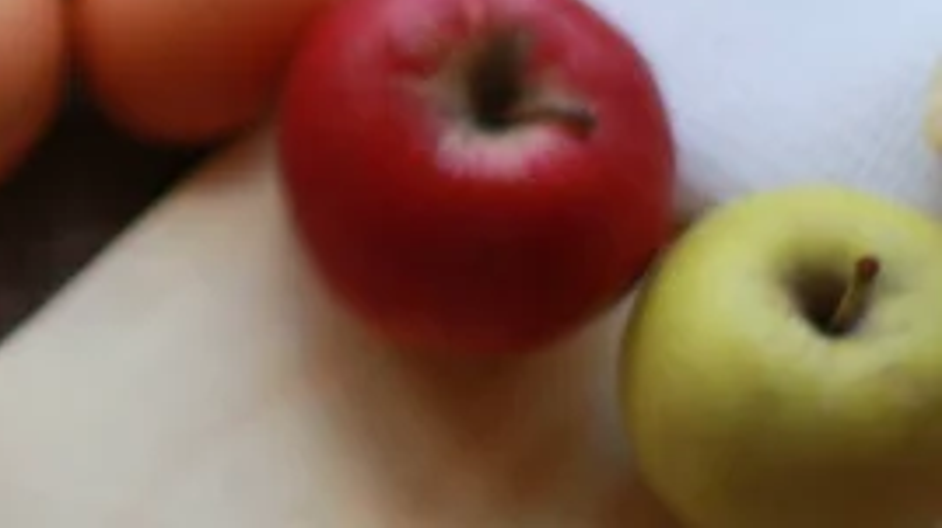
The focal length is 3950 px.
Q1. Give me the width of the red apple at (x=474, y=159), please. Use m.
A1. 0.071 m

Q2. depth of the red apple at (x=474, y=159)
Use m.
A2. 0.675 m

